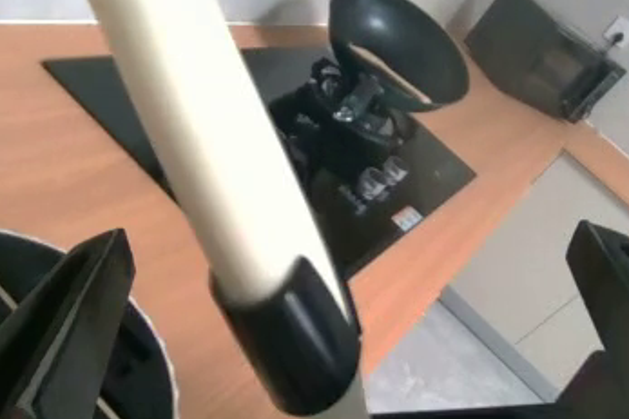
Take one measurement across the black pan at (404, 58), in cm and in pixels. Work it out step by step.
True size ≈ 26.5 cm
Opposite edges: (331, 2), (457, 98)
Apparent size = √((457 − 331)² + (98 − 2)²) = 158 px
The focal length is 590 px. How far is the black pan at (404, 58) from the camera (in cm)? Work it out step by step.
Depth = focal length × true size ÷ apparent size = 590 × 26.5 ÷ 158 = 99.0 cm
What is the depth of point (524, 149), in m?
1.424
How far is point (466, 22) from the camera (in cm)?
181.2
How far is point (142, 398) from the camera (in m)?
0.233
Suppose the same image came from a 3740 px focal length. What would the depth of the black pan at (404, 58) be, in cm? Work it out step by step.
Depth = focal length × true size ÷ apparent size = 3740 × 26.5 ÷ 158 = 627.3 cm
